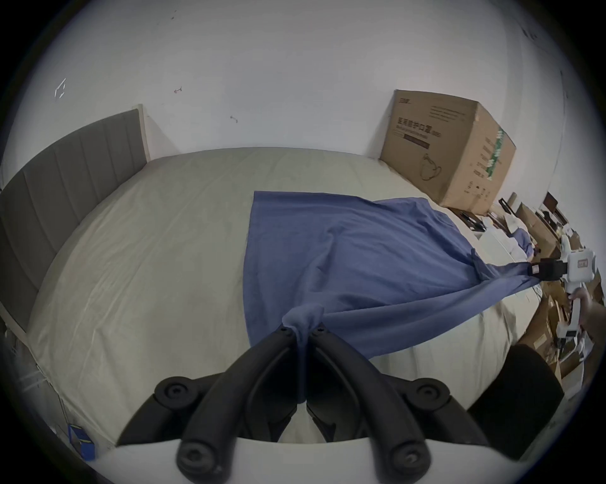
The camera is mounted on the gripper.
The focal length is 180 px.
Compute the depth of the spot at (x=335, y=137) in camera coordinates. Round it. 95 centimetres
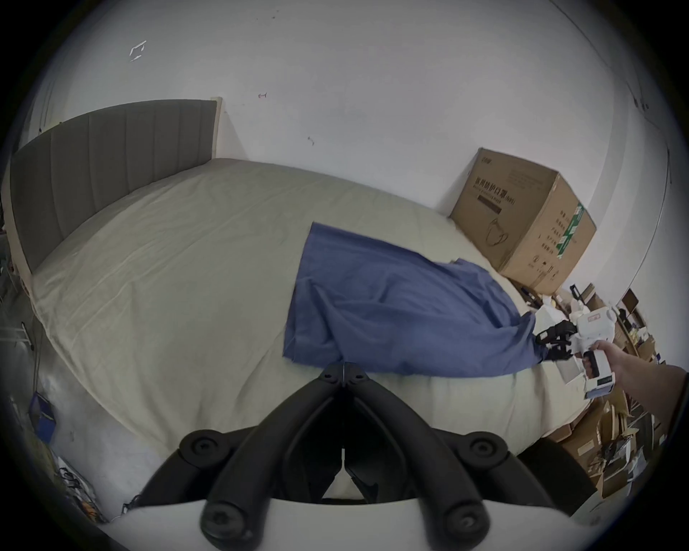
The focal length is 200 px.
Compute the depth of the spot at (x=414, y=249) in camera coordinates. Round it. 57 centimetres
